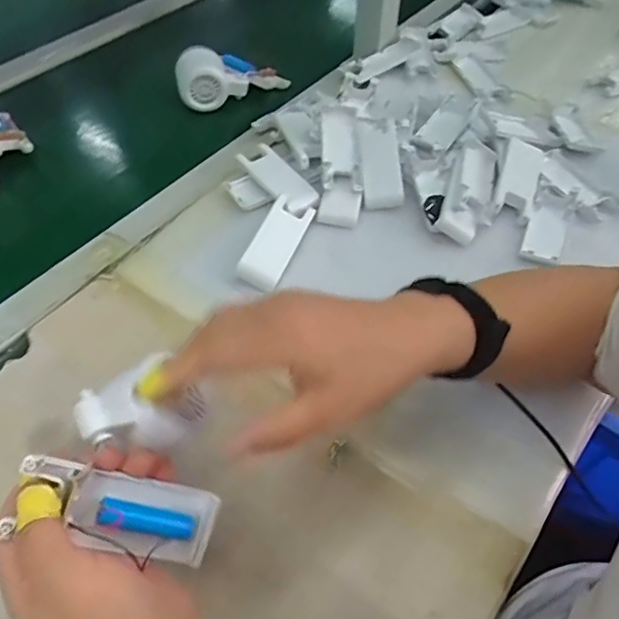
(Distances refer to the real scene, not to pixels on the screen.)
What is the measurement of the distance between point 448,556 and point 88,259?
39.0 centimetres

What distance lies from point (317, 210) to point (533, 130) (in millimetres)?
262

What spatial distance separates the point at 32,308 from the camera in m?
0.463

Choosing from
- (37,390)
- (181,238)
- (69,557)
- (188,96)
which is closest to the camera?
(69,557)

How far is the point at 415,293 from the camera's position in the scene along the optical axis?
313 millimetres

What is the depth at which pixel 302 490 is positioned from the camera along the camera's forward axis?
1.190 feet

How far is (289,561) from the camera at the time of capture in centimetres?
34.0

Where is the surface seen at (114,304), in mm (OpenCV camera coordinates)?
(-168, -5, 462)

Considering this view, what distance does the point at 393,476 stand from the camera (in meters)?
0.381

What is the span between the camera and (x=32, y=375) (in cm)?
42.4

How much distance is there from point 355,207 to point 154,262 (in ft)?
0.643

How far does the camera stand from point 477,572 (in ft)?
1.137

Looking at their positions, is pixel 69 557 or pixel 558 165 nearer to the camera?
pixel 69 557

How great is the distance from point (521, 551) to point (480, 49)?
59.4cm

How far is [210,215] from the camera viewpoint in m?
0.513

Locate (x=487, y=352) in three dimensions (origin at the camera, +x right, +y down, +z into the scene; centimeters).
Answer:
(10.4, 2.5, 31.3)

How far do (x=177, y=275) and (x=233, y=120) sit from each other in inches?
11.27

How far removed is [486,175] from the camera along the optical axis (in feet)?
1.724

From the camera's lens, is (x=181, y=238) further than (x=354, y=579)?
Yes

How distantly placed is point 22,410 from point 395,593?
29.8cm

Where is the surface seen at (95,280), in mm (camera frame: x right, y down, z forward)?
(-191, -26, 476)

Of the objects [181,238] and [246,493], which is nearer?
[246,493]

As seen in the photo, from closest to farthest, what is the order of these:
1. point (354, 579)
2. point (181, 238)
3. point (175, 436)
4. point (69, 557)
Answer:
point (69, 557), point (175, 436), point (354, 579), point (181, 238)
